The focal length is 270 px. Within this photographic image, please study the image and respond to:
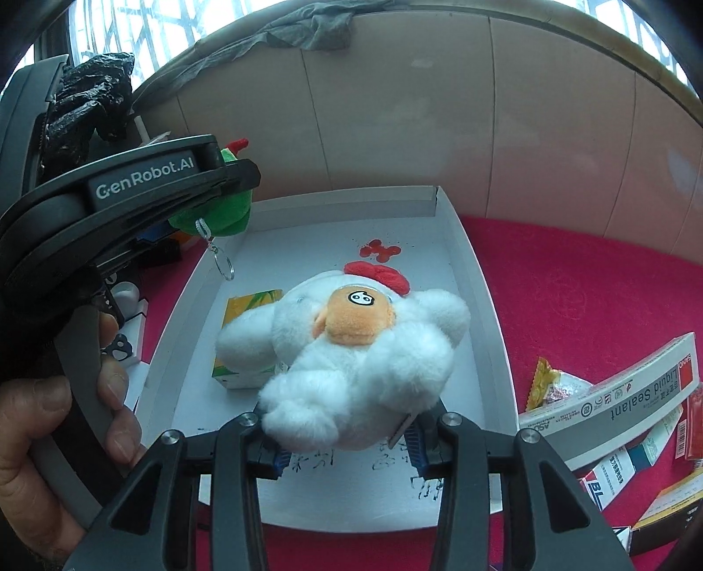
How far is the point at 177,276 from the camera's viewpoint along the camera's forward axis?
0.308 metres

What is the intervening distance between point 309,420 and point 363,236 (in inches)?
9.81

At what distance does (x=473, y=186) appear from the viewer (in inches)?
10.86

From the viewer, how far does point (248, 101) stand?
24.8cm

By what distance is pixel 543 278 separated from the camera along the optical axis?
0.220m

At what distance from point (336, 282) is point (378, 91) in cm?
24.0

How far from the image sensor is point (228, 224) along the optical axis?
134mm

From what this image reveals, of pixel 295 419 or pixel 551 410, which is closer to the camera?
pixel 295 419

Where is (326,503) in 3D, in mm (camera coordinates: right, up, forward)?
(-14, -128, 133)

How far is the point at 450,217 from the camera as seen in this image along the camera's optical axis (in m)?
0.246

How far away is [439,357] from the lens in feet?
0.214

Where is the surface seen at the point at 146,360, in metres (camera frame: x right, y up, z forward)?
(-0.215, -0.067, 0.225)

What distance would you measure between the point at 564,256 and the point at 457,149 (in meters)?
0.172

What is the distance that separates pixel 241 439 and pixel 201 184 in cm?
7.9

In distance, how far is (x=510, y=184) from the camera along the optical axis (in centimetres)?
25.6

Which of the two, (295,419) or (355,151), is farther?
(355,151)

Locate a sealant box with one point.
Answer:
(615, 395)

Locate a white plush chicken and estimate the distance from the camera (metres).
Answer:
(351, 364), 0.076 metres

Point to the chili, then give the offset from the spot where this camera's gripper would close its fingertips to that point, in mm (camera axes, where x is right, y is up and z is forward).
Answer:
[219,211], offset (-69, 83, -3)

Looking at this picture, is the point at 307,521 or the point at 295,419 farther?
the point at 307,521

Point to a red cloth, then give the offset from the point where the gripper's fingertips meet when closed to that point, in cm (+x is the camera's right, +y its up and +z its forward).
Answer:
(571,307), offset (21.0, 2.8, 6.3)
